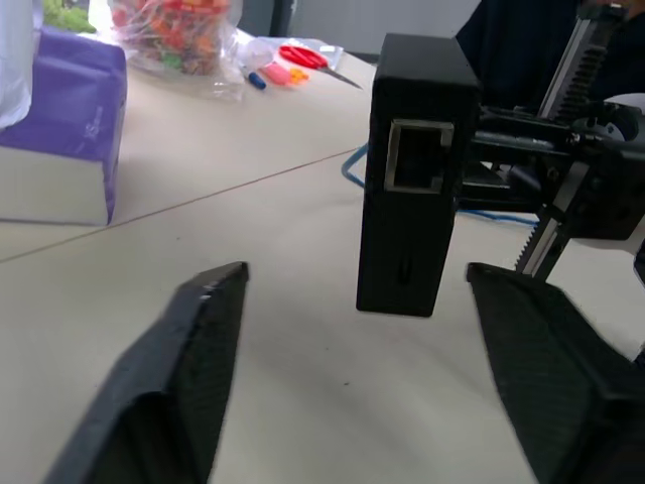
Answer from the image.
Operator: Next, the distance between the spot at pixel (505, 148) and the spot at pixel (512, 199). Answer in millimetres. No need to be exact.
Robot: 23mm
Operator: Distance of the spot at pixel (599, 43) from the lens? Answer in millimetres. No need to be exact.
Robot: 152mm or so.
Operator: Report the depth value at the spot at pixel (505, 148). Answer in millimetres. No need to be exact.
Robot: Around 137mm.
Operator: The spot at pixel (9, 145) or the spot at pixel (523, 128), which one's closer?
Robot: The spot at pixel (523, 128) is closest.
